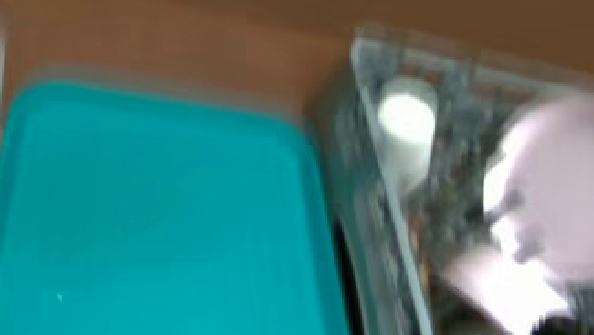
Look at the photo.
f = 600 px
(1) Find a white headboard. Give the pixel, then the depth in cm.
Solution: not in the image
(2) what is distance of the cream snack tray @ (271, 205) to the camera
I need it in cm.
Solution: not in frame
